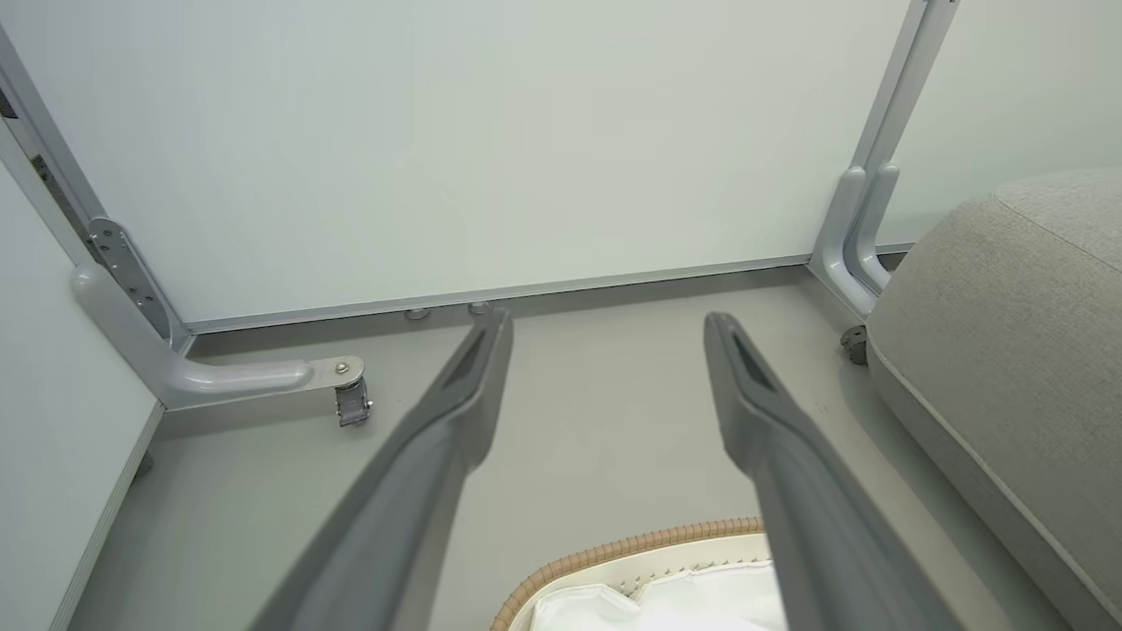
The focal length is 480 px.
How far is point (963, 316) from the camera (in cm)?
47.5
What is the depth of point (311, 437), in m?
0.584
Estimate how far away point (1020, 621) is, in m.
0.459
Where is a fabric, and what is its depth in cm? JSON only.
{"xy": [1046, 322], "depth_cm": 40.5}
